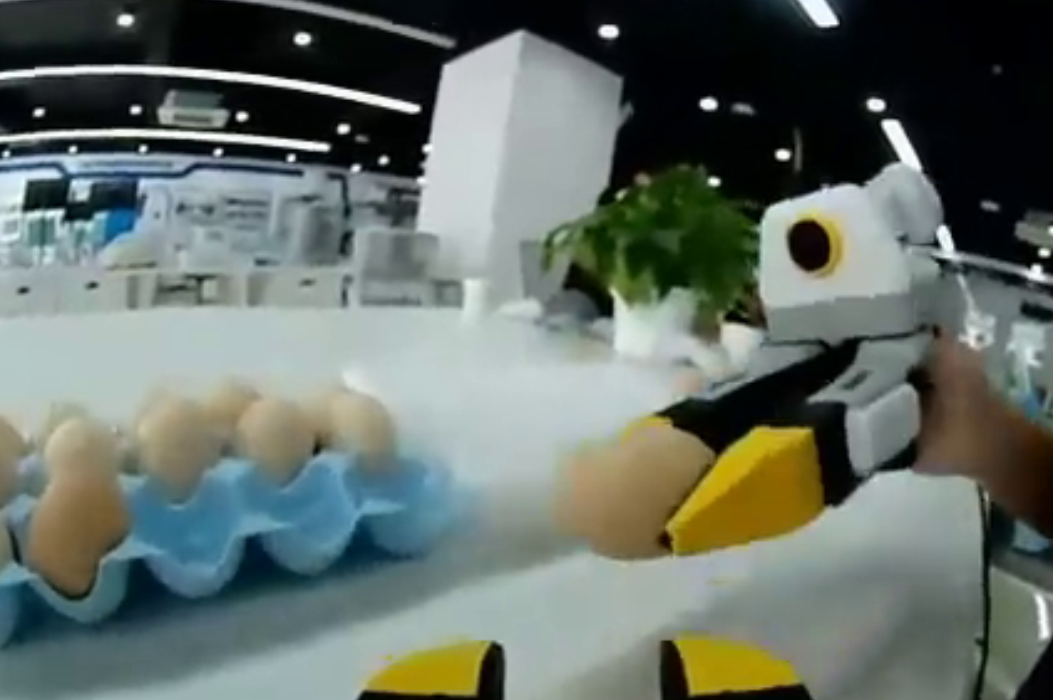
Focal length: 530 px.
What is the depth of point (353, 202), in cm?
568.0
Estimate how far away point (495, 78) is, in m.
3.277
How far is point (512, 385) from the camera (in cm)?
42.6
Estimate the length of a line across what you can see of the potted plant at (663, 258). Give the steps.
Physical size ≈ 28.6 cm
Edge pixels: (617, 197), (715, 325)
Size in pixels = √((715 - 617)² + (325 - 197)²) = 161 px
